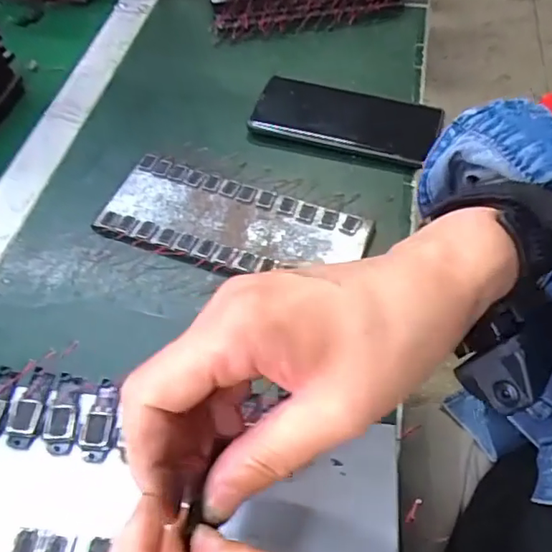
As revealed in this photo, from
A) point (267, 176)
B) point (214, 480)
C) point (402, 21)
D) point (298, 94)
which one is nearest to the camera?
point (214, 480)

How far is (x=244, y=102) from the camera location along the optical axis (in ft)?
1.645

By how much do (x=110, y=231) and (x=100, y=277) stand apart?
36mm

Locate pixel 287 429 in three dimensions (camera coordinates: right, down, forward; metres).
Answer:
(0.004, 0.053, 0.191)

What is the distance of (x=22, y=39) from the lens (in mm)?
617

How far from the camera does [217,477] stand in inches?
7.71

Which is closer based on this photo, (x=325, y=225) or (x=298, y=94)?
(x=325, y=225)

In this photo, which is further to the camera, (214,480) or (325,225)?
(325,225)

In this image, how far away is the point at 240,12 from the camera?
57.5 centimetres

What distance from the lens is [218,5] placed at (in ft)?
1.891

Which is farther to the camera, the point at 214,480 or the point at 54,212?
the point at 54,212

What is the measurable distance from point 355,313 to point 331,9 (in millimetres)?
496

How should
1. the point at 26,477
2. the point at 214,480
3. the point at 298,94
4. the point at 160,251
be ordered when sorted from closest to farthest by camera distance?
the point at 214,480
the point at 26,477
the point at 160,251
the point at 298,94

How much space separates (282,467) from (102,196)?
1.072 feet

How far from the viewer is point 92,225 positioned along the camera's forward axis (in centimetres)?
42.5

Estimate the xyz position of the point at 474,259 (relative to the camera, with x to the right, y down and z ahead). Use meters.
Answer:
(0.076, -0.006, 0.210)

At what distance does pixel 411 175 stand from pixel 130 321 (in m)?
0.253

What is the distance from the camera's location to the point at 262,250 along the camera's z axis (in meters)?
0.406

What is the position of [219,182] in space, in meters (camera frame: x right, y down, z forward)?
(-0.045, -0.076, 0.445)

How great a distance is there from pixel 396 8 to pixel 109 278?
0.425m

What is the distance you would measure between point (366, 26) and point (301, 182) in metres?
0.233

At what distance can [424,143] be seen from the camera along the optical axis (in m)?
0.460

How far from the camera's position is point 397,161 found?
18.01 inches
